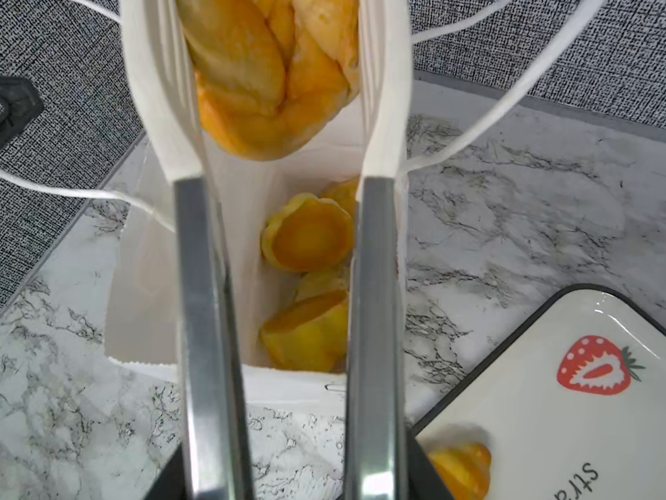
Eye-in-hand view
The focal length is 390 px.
I need to know: is the spot at pixel (127, 340) over 9 cm from the camera? True or false? true
How long would a straight line from the spot at pixel (592, 248) to the spot at pixel (265, 487) be? 38.7 cm
what is distance of the spot at pixel (145, 234) to the camera 18.2 cm
Compute the depth of the spot at pixel (265, 487) in camera coordinates. 37.5 cm
Is the camera more than 10 cm away from the spot at pixel (528, 489)? True or false? true
How far is the spot at pixel (528, 489) away from the spot at pixel (469, 268)? 18.2 cm
So how far away from us is the spot at pixel (210, 248) in this picture? 6.6 cm
How much distance separates the camera from the spot at pixel (592, 248)? 41.8 cm
